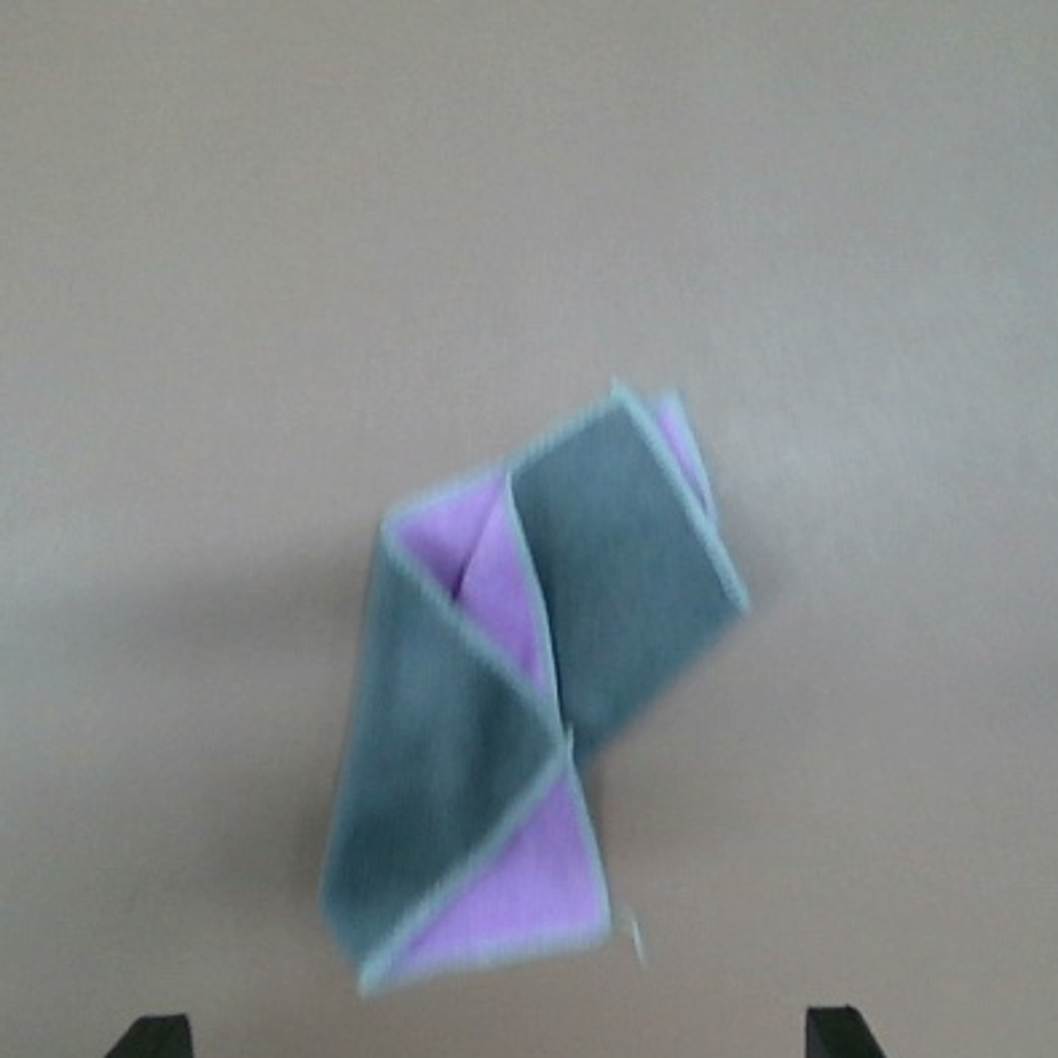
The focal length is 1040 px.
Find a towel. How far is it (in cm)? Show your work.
Location: (518, 697)
Opposite edges: (500, 962), (585, 411)
Apparent size = sqrt((585 - 500)^2 + (962 - 411)^2) = 558 px
Physical size ≈ 21.4 cm
Depth = focal length * physical size / apparent size = 1040 * 21.4 / 558 = 39.9 cm
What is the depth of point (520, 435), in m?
0.383
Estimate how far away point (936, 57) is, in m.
0.365
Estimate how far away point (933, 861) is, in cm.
39.8
